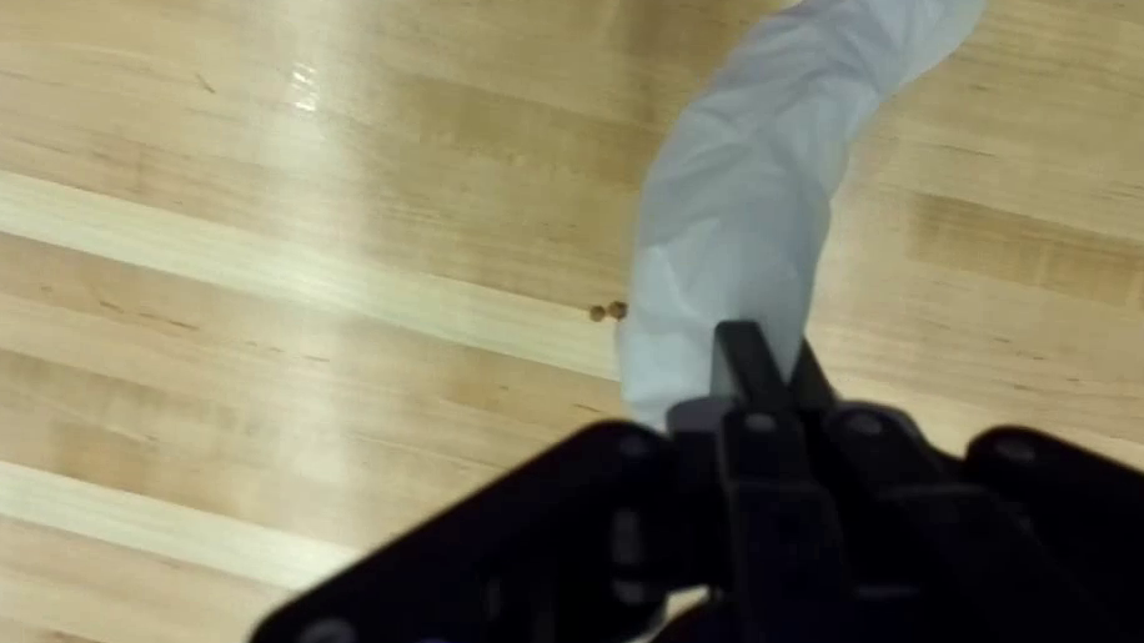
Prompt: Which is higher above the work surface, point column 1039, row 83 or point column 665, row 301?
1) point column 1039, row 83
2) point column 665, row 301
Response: 2

